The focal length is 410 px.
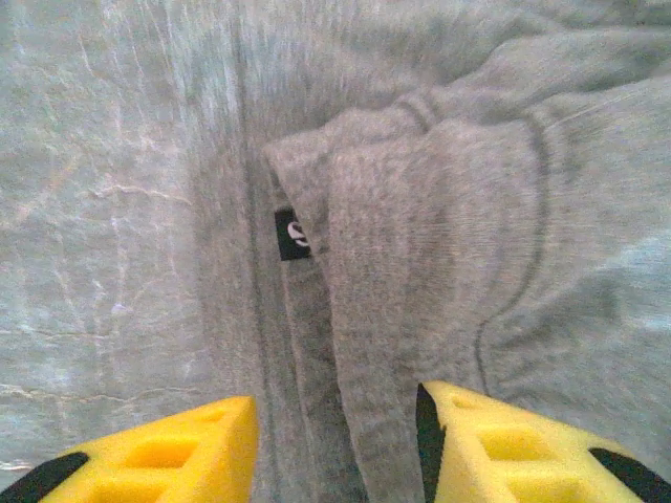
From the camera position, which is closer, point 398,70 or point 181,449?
point 181,449

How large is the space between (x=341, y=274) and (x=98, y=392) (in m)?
0.10

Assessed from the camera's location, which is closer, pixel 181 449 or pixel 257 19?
pixel 181 449

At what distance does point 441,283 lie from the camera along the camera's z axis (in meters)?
0.14

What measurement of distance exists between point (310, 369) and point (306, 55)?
4.59 inches

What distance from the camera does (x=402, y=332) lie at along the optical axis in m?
0.14

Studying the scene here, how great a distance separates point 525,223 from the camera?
0.450ft

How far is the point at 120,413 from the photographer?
15.1cm

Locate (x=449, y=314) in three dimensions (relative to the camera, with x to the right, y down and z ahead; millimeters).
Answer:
(40, 21, 138)

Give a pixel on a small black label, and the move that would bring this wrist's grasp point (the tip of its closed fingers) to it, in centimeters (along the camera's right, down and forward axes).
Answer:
(293,236), offset (-1.5, -4.1, 5.8)

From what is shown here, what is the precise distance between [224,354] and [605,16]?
192 millimetres

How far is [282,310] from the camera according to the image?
5.99 inches

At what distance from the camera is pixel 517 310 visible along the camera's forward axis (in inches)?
5.46

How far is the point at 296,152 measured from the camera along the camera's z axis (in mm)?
139

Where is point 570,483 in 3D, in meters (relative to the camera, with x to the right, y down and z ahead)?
(0.034, 0.033, 0.058)

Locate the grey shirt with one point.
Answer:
(472, 210)

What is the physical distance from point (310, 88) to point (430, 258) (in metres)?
0.08

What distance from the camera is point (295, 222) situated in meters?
0.15
